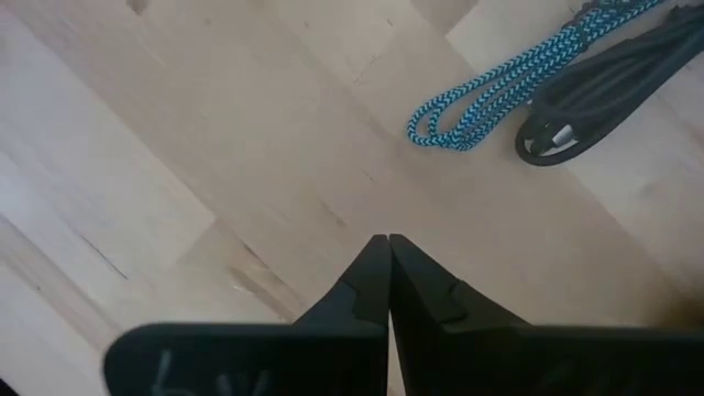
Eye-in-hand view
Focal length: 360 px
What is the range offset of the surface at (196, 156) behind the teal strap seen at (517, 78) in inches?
1.2 in
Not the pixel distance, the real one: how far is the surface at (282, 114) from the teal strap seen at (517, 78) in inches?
4.2 in
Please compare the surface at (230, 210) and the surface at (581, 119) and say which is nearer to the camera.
the surface at (581, 119)
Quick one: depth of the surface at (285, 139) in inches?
6.9 in
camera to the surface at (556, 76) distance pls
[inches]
5.6 in
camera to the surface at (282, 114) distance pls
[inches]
6.9 in
